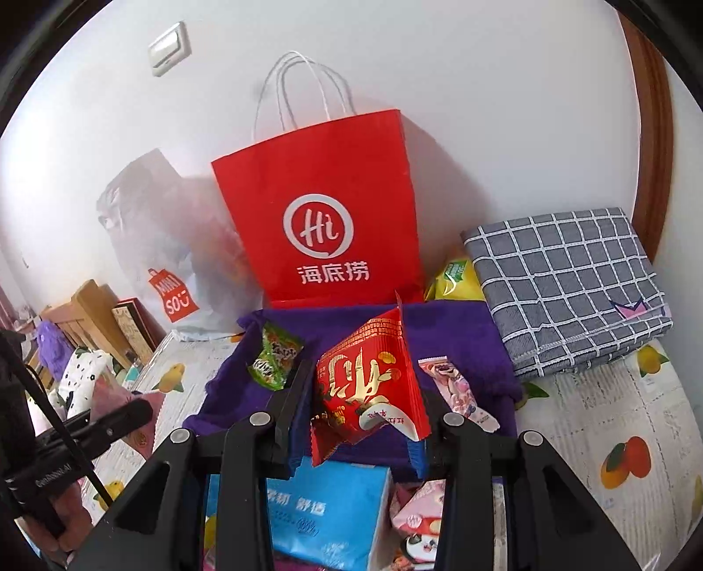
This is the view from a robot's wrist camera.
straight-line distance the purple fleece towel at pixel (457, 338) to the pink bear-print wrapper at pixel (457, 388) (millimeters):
83
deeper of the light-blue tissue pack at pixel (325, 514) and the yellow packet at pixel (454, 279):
yellow packet
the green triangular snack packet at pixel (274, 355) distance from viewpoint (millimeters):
309
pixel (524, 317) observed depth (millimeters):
267
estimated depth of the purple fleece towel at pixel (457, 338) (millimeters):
312
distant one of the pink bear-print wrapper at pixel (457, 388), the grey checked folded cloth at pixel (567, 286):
grey checked folded cloth
